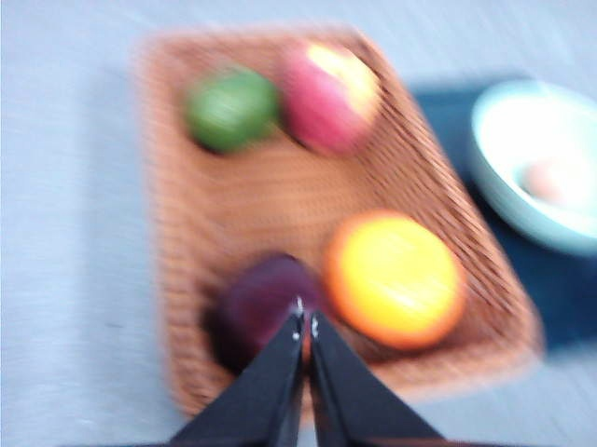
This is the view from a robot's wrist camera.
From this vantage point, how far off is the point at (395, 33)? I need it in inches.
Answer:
20.1 inches.
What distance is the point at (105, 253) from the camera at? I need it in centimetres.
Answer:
29.9 centimetres.
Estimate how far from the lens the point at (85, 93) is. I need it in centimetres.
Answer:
39.0 centimetres.
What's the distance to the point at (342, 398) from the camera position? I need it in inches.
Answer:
3.2 inches.
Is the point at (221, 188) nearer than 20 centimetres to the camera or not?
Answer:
No.
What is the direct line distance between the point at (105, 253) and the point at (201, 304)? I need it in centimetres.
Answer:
11.0 centimetres.
